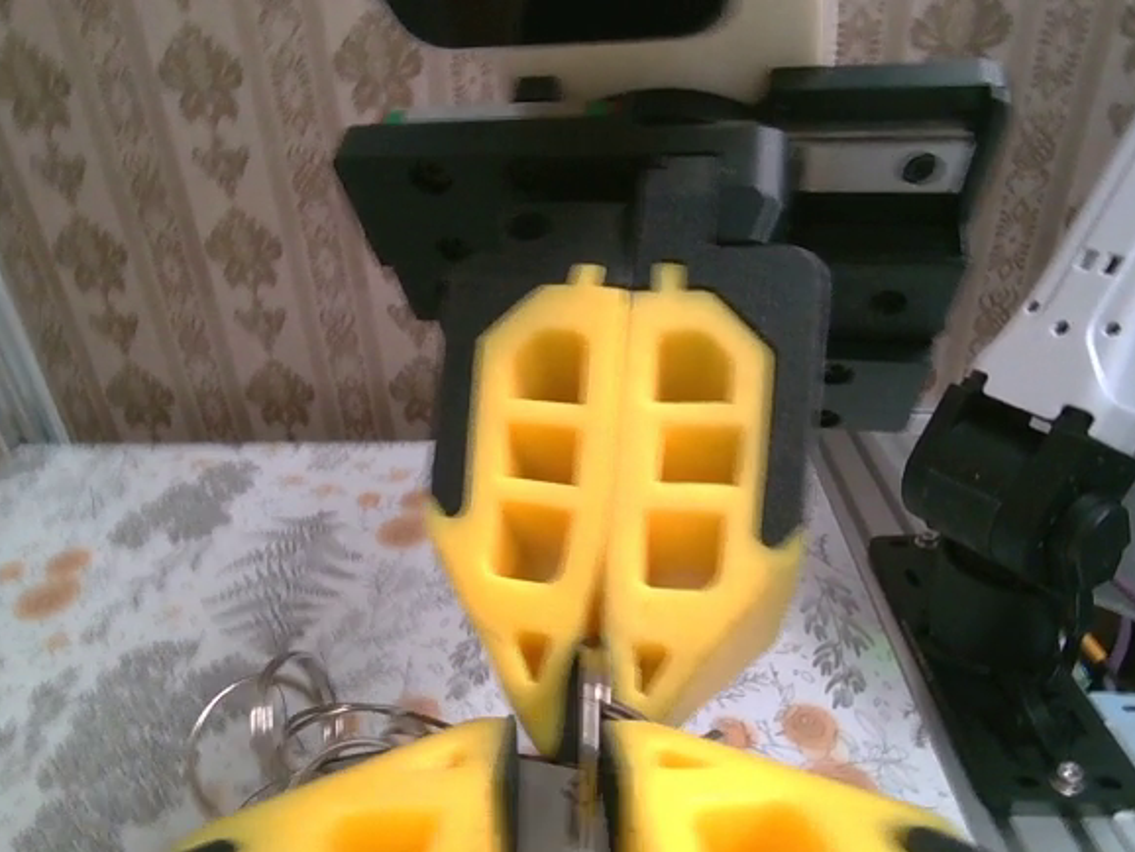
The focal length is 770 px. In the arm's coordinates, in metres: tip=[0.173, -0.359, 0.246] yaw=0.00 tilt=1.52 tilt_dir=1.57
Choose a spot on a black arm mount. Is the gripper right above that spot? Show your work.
Black arm mount: pixel (1022, 499)
Spot straight below the gripper: (569, 752)
Gap right in the picture: about 0.190 m
Gap up in the picture: about 0.214 m
Picture right, in the arm's axes = (cos(yaw), sin(yaw)) = (cos(0.00), sin(0.00)) = (1.000, 0.000)
Picture up, in the arm's axes = (-sin(yaw), cos(yaw)) = (0.000, 1.000)
Move = gap right * picture right + gap up * picture up = 0.190 * (1.000, 0.000) + 0.214 * (0.000, 1.000) = (0.190, 0.214) m
New position = tip + move = (0.173, -0.359) + (0.190, 0.214) = (0.363, -0.145) m
Distance to move = sqrt(0.190^2 + 0.214^2) = 0.286 m
Lined up (within 0.02 m)? 0.286 >= 0.02, so no
